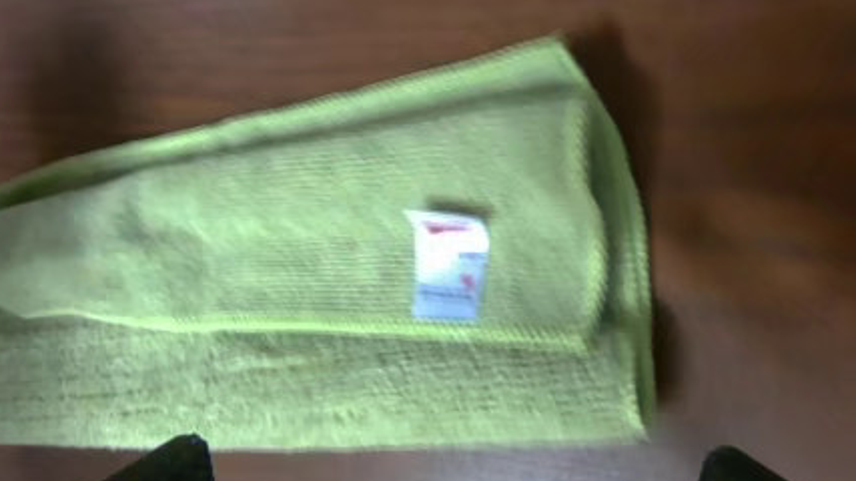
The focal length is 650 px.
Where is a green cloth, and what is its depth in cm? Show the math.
Location: (175, 277)
Opposite edges: (275, 111), (294, 448)
Size in the image = sqrt((294 - 275)^2 + (448 - 111)^2) = 338 px
Real size ≈ 12.0 cm
Distance from the camera = focal length * real size / size in the image = 650 * 12.0 / 338 = 23.1 cm
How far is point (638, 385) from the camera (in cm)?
16.7
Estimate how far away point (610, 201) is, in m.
0.179
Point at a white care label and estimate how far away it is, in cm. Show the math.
Location: (452, 239)
Opposite edges: (448, 215), (448, 319)
Size in the image = 319 - 215 = 104 px
Real size ≈ 3.1 cm
Distance from the camera = focal length * real size / size in the image = 650 * 3.1 / 104 = 19.4 cm
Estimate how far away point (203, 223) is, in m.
0.234
